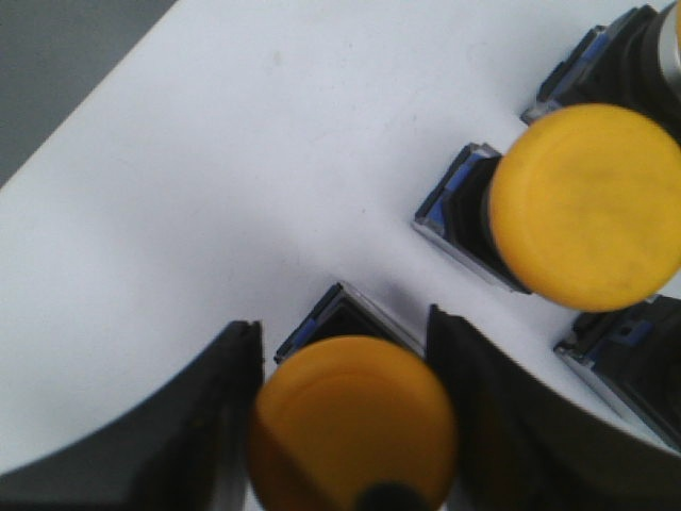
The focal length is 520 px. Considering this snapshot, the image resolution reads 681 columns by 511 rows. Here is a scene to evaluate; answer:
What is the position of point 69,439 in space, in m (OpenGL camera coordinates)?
(-0.085, -0.065, -0.165)

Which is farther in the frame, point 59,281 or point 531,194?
point 59,281

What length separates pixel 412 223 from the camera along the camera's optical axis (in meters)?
0.169

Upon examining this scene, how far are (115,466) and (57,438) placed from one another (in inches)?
4.83

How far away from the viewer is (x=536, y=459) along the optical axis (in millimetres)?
70

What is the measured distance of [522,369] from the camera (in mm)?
97

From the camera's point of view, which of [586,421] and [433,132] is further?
[433,132]

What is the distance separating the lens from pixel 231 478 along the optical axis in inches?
3.62

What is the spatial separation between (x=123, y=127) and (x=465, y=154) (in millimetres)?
108

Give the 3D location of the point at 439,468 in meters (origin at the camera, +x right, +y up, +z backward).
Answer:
(0.017, -0.040, -0.089)

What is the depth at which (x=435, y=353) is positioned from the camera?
0.121 meters

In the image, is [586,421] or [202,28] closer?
[586,421]

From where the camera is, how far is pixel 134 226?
0.167 m

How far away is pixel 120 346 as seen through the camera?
16.6cm

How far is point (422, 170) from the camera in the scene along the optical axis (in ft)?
0.558

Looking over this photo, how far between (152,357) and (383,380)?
102 mm

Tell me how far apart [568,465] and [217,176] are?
132mm

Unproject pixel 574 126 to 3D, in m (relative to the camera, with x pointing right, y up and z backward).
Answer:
(0.042, 0.019, -0.096)

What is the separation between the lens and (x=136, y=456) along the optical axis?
6.6 centimetres

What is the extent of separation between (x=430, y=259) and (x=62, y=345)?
120 mm
